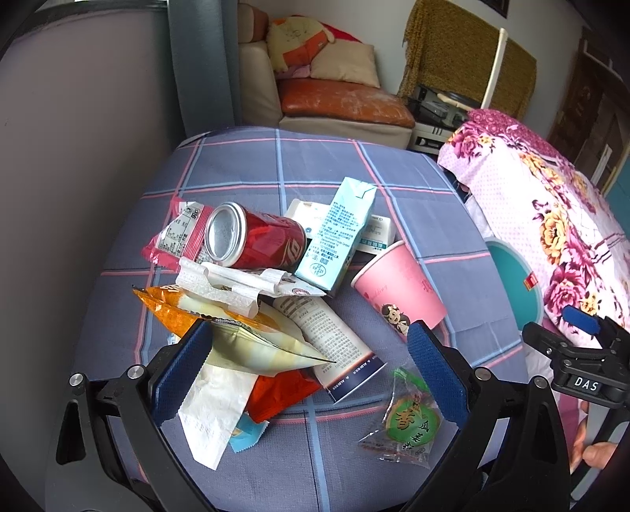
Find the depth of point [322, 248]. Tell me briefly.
Depth: 0.227 m.
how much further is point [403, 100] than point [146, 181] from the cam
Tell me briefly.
It's 0.760 m farther away.
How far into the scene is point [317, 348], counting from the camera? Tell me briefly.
It's about 0.185 m away.
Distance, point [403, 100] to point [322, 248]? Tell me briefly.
About 1.633 m apart.
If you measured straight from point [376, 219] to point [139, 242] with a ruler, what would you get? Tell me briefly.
Just about 0.325 m.
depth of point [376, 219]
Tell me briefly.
Roughly 0.299 m from the viewpoint.
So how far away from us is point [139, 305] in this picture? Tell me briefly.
0.230 m from the camera.
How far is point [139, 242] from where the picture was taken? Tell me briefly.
The camera is 0.282 m from point [139, 242].
